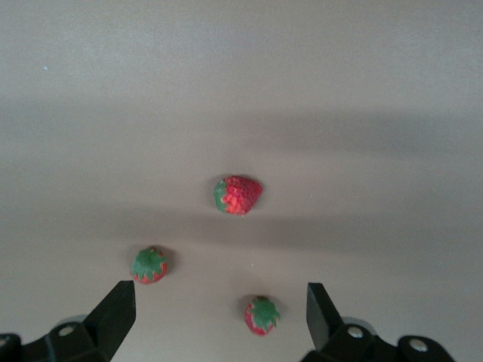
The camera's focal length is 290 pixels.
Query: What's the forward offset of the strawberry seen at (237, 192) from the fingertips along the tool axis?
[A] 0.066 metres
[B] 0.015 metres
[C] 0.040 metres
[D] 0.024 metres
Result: [A]
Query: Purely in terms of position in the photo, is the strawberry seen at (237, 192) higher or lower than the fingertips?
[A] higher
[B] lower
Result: [A]
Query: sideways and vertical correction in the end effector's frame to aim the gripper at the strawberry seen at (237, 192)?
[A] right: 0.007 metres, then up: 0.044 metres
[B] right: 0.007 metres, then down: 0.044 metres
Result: [A]
